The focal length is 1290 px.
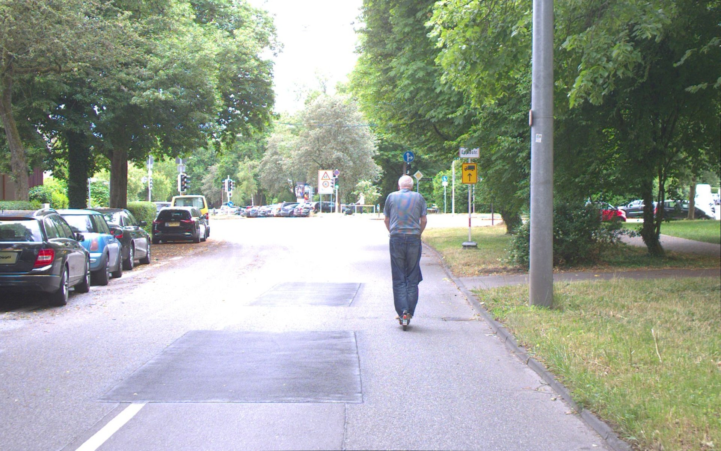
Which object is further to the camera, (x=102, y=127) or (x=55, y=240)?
(x=102, y=127)

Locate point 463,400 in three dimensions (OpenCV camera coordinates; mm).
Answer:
(843, 1415, 10245)

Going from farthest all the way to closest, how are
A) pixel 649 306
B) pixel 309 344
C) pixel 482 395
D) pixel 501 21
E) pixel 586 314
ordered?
pixel 501 21
pixel 649 306
pixel 586 314
pixel 309 344
pixel 482 395

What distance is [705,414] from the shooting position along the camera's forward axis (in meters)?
8.27

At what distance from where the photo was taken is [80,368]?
12.1 m

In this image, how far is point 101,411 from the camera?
944 cm

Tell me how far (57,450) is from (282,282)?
56.9 ft

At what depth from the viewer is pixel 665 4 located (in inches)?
863

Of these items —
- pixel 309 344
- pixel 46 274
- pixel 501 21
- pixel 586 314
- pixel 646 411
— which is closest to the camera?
pixel 646 411

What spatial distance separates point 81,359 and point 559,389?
487 centimetres

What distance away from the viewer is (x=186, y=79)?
125 ft

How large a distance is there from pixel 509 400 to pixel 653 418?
212cm

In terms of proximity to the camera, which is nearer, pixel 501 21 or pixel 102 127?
pixel 501 21

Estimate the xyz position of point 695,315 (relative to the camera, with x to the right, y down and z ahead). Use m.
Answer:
(4.19, 1.16, 15.97)

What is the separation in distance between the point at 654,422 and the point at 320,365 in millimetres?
4597

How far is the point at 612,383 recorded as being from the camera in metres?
9.83

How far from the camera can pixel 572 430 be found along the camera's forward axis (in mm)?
8838

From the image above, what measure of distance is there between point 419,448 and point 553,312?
26.8ft

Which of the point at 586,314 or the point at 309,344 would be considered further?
the point at 586,314

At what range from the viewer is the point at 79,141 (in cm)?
4298

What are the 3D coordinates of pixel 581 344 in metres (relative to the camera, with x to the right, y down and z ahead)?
(2.18, 1.20, 12.61)

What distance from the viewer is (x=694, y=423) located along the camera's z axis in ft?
26.1

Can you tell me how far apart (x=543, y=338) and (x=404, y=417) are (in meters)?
4.20
